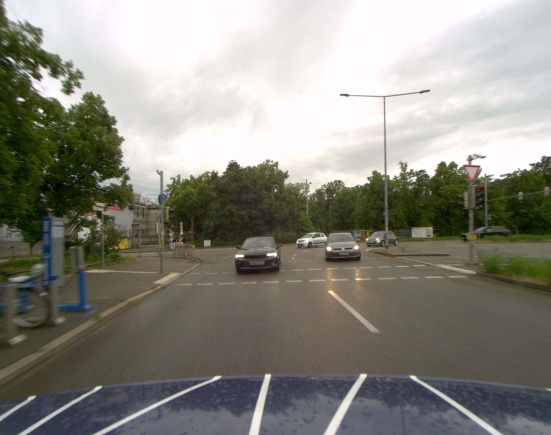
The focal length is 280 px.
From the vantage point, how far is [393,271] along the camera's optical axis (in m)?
10.8

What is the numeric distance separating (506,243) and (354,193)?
140 feet

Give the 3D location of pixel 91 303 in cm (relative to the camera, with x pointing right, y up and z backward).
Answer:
(-428, -200, -634)

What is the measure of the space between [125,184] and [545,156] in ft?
223

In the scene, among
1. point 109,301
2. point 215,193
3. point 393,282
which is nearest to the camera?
point 109,301

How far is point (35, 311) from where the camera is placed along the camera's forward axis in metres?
3.99

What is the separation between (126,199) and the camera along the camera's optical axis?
58.0 ft

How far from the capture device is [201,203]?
1828 inches

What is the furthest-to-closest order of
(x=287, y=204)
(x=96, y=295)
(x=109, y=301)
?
(x=287, y=204) → (x=96, y=295) → (x=109, y=301)

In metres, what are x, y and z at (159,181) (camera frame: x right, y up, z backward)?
(-4.72, 1.42, -11.41)

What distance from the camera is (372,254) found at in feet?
61.2

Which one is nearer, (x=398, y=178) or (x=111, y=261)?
(x=111, y=261)

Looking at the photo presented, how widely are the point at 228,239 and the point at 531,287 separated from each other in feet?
149

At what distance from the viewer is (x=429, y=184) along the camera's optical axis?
45.3 m

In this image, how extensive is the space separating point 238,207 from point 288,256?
2763 centimetres

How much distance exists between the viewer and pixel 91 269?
12.2 meters

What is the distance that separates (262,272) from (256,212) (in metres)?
36.3

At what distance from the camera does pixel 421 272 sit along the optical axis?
10.5 meters

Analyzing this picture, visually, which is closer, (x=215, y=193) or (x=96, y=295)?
(x=96, y=295)

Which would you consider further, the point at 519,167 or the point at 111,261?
the point at 519,167

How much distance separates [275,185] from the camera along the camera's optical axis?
160 ft

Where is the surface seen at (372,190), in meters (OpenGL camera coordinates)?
(16.96, 4.74, -50.90)

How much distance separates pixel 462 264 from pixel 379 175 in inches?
1647
